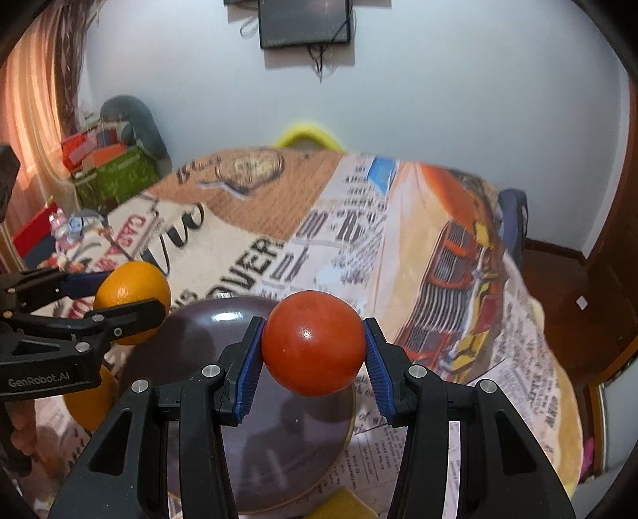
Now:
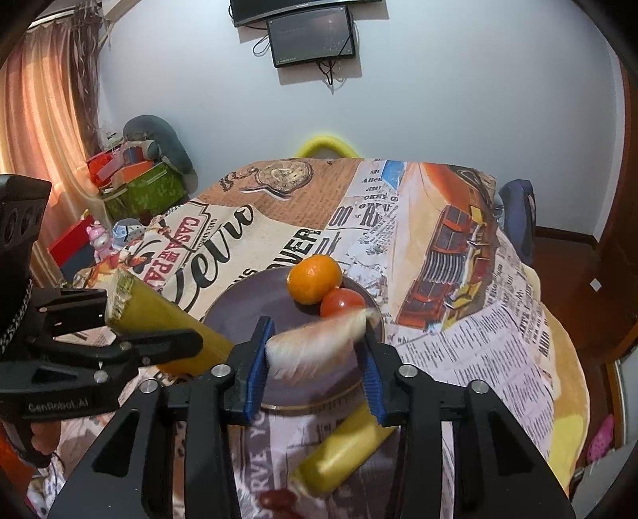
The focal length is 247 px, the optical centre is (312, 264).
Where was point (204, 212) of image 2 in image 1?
[153, 209]
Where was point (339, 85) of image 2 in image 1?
[329, 73]
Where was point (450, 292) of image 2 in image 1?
[449, 345]
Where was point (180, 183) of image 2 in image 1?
[153, 169]
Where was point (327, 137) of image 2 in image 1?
[311, 126]
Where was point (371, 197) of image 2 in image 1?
[353, 202]
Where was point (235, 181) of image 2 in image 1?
[192, 172]
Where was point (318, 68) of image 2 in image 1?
[307, 53]
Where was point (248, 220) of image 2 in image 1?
[196, 225]
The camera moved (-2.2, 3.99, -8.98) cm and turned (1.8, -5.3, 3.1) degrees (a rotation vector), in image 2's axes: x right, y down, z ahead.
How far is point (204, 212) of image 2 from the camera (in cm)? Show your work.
Same point in image 1: (153, 209)
Lens distortion: too large to triangulate
Depth by eye ≈ 48.2 cm
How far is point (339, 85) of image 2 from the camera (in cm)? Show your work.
Same point in image 1: (329, 73)
Lens distortion: too large to triangulate
Depth by eye ≈ 96.3 cm
